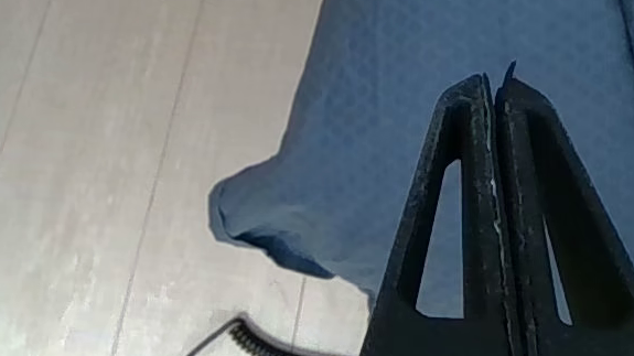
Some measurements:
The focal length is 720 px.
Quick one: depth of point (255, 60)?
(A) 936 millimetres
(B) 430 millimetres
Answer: (A)
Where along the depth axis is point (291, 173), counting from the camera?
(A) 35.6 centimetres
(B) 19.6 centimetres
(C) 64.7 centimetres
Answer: (A)
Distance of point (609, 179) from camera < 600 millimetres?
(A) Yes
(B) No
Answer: (A)
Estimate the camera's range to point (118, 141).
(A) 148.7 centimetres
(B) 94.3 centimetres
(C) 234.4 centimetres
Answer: (B)
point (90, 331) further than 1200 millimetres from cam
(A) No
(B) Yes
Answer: (A)
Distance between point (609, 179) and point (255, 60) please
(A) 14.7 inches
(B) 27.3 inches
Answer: (B)
